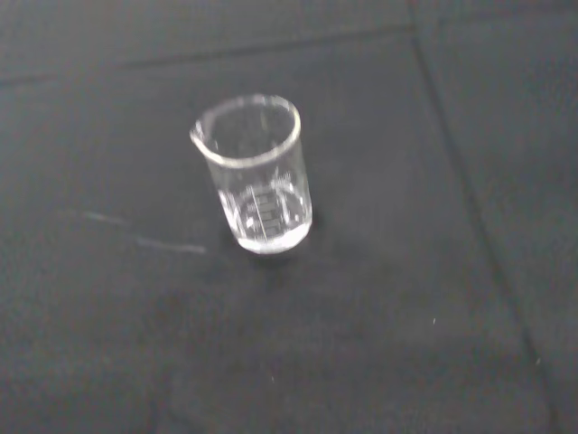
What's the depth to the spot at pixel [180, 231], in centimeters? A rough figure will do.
The spot at pixel [180, 231] sits about 43cm away.
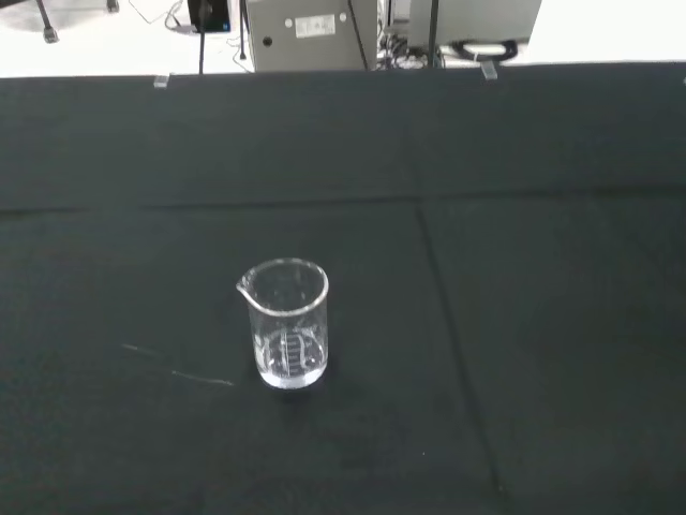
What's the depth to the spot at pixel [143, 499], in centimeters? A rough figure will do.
The spot at pixel [143, 499] sits about 49cm away.
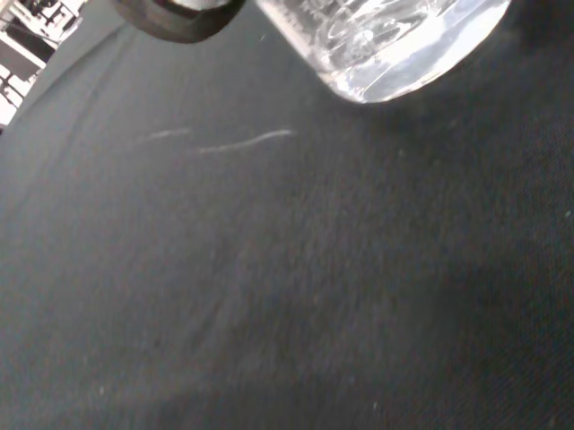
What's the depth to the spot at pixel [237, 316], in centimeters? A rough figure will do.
The spot at pixel [237, 316] sits about 16cm away.
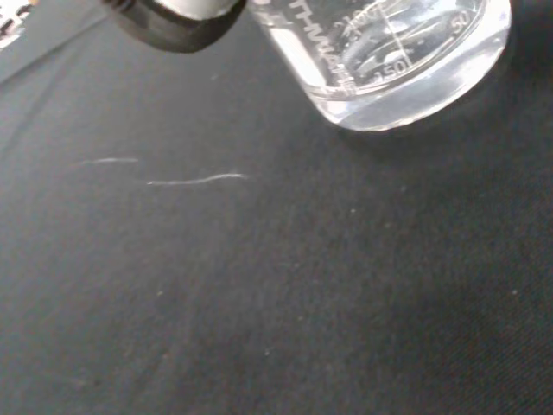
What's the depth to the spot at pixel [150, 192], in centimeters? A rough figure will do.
The spot at pixel [150, 192] sits about 22cm away.
